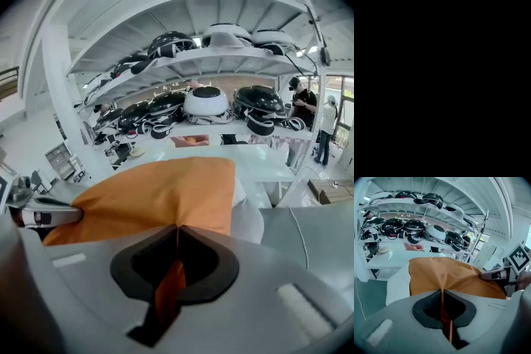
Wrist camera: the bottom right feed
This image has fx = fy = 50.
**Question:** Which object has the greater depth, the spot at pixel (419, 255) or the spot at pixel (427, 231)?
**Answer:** the spot at pixel (419, 255)

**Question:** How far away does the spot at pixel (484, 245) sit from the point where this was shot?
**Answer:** 113.2 in

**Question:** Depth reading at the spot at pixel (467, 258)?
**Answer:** 42.4 in

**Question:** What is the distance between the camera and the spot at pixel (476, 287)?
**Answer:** 5.6 in

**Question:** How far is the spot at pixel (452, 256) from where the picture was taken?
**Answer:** 60.3 in

